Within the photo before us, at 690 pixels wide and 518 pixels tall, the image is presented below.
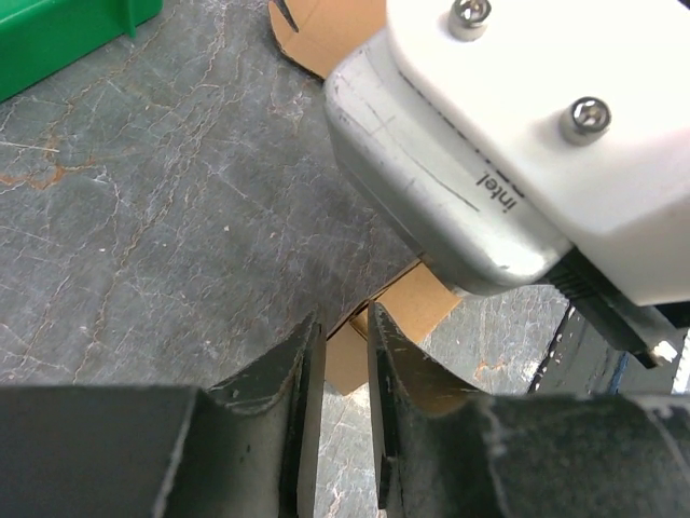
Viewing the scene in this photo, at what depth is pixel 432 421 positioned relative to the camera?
4.4 centimetres

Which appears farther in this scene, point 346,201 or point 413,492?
point 346,201

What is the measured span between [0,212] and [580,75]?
9.67 inches

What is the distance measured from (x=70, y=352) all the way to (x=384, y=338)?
16.6cm

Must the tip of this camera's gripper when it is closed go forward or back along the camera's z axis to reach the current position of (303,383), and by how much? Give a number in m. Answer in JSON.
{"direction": "back", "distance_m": 0.064}

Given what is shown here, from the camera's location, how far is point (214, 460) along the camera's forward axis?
0.041m

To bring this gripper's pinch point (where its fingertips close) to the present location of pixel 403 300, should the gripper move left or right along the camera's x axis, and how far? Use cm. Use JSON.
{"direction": "right", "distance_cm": 2.4}

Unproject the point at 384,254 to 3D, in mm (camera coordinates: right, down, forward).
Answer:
(21, -4, 274)

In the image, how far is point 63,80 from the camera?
0.226 meters

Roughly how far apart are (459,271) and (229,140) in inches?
8.87

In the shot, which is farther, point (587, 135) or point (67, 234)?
point (67, 234)

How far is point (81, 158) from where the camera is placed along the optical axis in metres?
0.219

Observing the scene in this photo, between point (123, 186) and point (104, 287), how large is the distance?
0.055 m

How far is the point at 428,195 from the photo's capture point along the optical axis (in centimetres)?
5.6

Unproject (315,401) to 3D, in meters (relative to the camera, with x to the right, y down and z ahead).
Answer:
(-0.009, 0.037, 0.109)

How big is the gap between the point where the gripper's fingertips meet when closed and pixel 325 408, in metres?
0.106

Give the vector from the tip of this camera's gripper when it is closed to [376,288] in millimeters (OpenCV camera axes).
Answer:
(18, -2, 117)

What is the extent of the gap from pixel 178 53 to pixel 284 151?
86 mm

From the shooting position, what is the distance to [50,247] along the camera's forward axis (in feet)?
0.668

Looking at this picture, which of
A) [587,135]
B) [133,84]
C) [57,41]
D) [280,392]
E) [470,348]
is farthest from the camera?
[470,348]

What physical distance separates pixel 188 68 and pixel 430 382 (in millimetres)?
252

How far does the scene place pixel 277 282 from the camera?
0.243m

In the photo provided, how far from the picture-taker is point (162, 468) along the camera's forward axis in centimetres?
3.1

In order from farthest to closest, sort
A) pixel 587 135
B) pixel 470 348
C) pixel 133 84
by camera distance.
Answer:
pixel 470 348, pixel 133 84, pixel 587 135

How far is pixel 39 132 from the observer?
21.5 centimetres

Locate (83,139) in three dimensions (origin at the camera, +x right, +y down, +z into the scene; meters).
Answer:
(-0.142, -0.064, 0.222)

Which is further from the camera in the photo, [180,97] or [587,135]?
[180,97]
